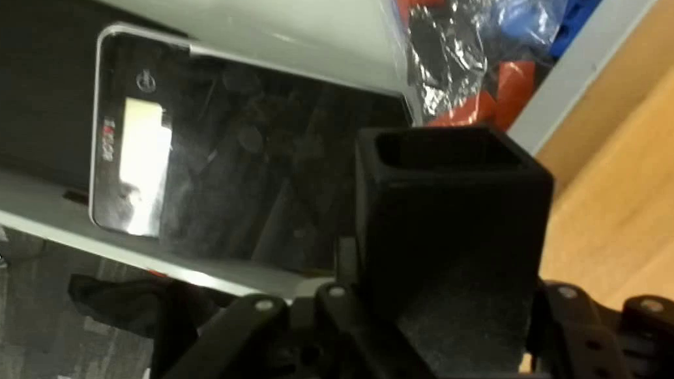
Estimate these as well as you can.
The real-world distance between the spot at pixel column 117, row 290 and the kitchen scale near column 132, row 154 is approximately 50 inches.
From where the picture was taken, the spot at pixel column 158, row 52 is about 11 inches away.
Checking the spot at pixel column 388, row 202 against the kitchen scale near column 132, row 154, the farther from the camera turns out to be the kitchen scale near column 132, row 154.
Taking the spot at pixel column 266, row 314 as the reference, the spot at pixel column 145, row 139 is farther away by 8 inches.
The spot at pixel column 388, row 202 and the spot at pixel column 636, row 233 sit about 6 inches from each other.
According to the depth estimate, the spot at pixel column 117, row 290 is 56 inches from the camera.
